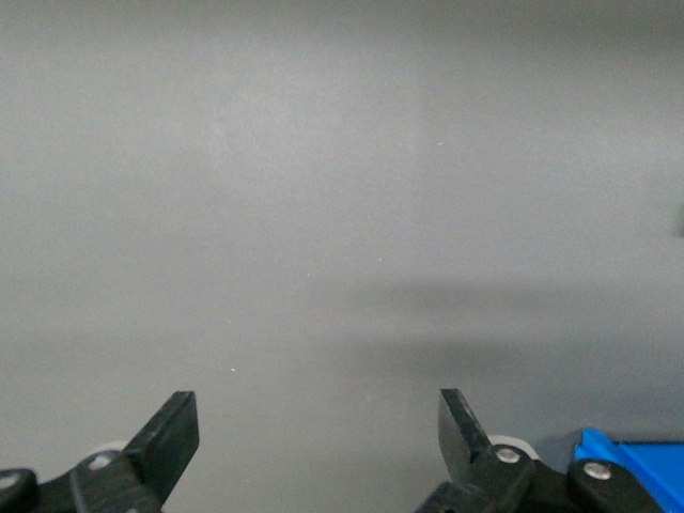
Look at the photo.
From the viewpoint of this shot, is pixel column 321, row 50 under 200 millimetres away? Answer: no
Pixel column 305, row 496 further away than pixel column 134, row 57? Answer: yes
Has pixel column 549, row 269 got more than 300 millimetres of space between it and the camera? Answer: yes
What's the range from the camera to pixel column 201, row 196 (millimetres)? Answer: 451
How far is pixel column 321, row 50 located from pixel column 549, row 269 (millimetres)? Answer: 335
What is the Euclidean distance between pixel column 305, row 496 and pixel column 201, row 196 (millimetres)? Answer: 380
